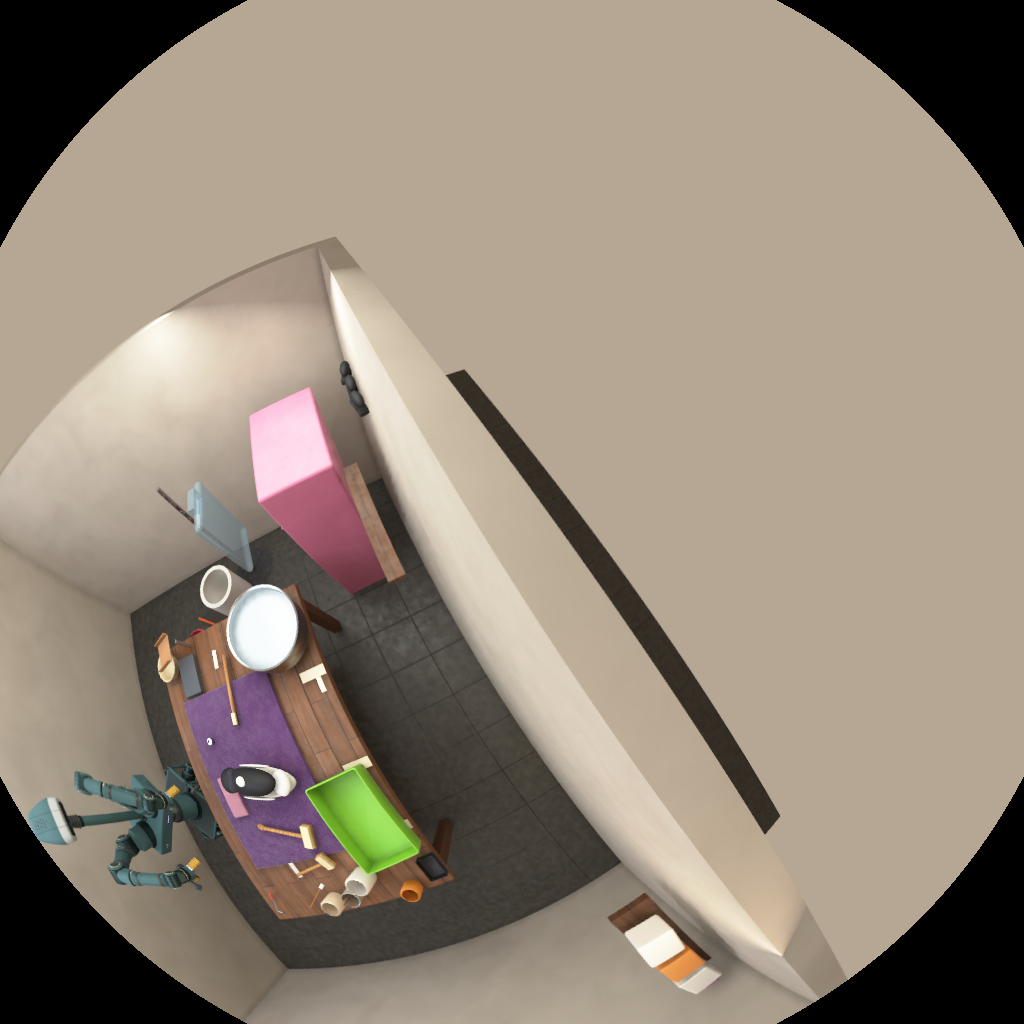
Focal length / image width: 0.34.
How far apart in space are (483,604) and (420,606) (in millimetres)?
1656

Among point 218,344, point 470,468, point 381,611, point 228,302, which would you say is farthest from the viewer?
point 381,611

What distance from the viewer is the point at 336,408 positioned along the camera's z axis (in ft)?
6.321

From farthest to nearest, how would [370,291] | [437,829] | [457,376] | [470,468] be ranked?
[457,376], [437,829], [370,291], [470,468]

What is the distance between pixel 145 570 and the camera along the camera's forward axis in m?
1.644

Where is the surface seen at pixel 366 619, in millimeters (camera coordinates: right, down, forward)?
(-997, 737, 2161)

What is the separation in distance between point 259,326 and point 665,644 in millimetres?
3208

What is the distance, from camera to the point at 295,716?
46.89 inches

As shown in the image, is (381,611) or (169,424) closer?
(169,424)

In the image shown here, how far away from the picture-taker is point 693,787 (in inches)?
12.55

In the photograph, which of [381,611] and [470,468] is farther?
[381,611]

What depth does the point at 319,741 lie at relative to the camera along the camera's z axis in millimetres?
1156

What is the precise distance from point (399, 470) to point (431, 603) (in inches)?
54.18

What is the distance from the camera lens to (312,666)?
132.5 cm

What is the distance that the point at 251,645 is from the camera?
1.208 m

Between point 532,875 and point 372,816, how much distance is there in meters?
1.339

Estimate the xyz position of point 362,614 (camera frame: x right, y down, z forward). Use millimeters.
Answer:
(-1031, 707, 2174)

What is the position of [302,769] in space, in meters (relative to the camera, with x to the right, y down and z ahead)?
(-0.942, 1.158, 1.055)

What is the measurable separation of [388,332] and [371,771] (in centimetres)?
164.0

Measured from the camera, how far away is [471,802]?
1636 mm

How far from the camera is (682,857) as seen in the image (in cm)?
33.1

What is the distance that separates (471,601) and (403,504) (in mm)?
895
